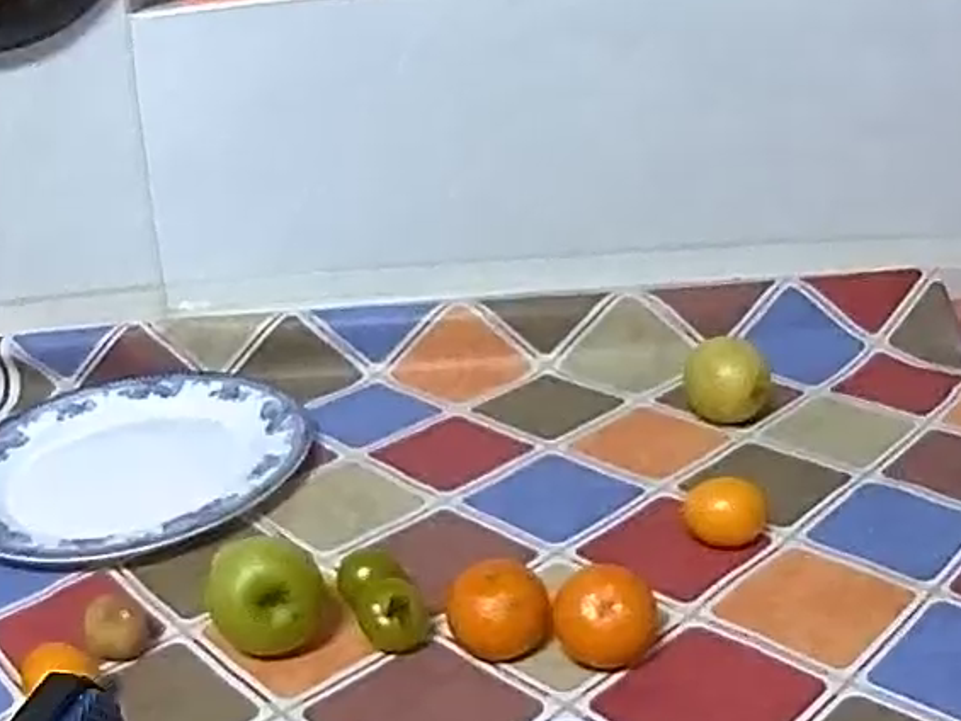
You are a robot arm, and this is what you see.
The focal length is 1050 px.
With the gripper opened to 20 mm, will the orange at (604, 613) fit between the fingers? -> no
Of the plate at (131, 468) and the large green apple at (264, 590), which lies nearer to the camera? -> large green apple
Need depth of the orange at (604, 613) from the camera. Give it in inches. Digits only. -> 15.4
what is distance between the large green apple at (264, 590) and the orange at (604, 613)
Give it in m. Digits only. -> 0.134
